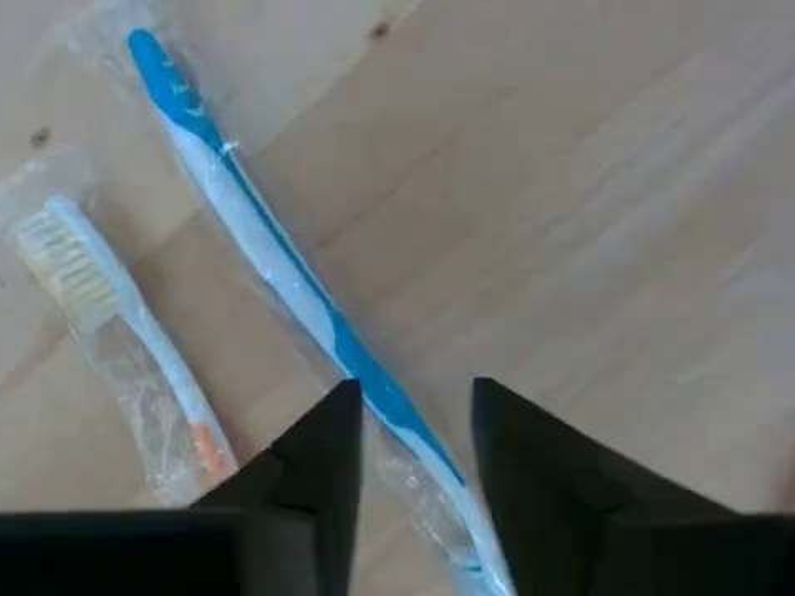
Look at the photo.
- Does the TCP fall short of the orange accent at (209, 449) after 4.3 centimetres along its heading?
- no
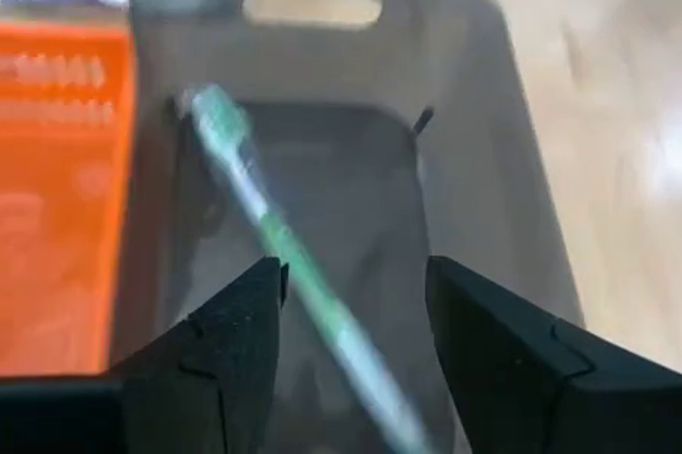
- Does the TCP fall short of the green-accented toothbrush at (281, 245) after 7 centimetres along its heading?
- yes
